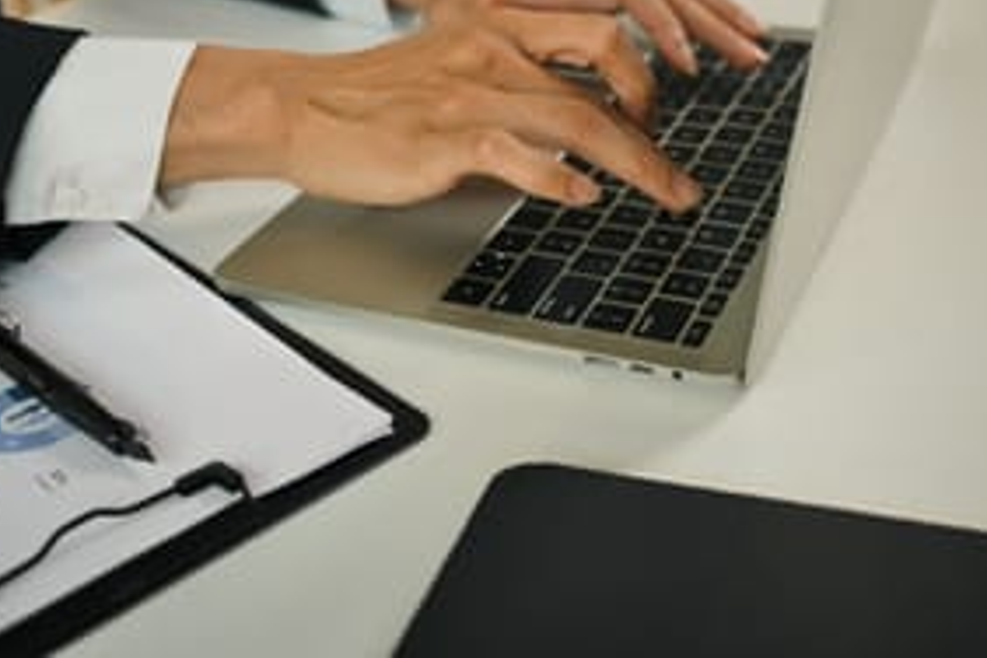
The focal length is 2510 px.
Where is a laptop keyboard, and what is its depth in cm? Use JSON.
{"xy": [645, 239], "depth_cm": 101.3}
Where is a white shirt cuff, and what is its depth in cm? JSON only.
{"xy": [96, 134], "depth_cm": 103.4}
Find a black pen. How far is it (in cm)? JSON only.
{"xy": [22, 362], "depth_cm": 94.7}
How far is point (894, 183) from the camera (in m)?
1.075
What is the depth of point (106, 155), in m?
1.035
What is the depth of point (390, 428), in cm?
92.4
